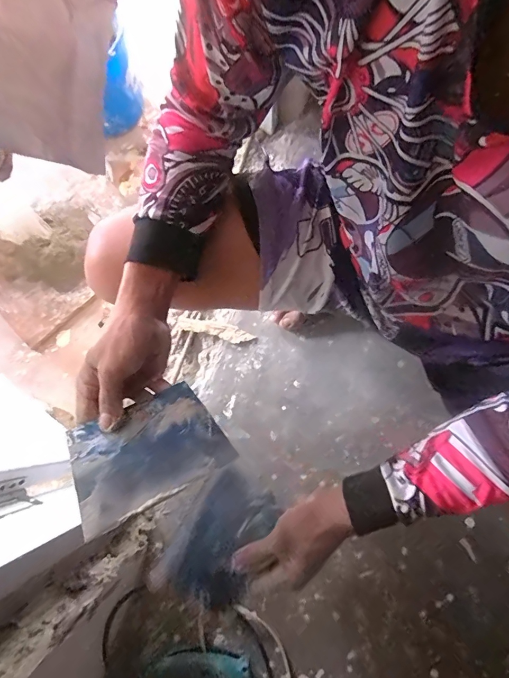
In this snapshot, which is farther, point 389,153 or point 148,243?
point 148,243

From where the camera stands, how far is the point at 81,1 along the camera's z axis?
25.9 centimetres

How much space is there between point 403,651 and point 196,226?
73.2 centimetres

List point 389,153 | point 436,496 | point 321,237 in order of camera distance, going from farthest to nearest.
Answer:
point 321,237 → point 436,496 → point 389,153

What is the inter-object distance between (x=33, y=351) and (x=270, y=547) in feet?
2.992

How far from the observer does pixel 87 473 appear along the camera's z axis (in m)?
0.348

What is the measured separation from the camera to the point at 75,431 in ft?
1.190

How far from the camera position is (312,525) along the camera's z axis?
1.300 ft

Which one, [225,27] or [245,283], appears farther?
[245,283]

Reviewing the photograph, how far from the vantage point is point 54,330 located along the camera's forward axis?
3.396ft

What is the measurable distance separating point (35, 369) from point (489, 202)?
3.535ft

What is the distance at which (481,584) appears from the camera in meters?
0.648

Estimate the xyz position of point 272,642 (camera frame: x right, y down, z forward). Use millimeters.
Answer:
(30, 506, 642)

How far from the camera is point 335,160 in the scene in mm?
307

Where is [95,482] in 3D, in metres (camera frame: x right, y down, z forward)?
(-0.142, 0.129, 0.345)

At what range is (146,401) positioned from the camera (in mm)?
395

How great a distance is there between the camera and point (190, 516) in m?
0.439

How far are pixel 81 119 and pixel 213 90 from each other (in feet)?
0.406

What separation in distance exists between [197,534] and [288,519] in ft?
0.350

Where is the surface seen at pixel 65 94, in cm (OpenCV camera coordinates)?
(-13.2, -17.0, 26.8)

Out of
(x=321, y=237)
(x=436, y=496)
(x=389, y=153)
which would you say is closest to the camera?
(x=389, y=153)

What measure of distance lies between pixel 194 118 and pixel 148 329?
0.213 meters

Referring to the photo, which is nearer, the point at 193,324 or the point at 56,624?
the point at 56,624
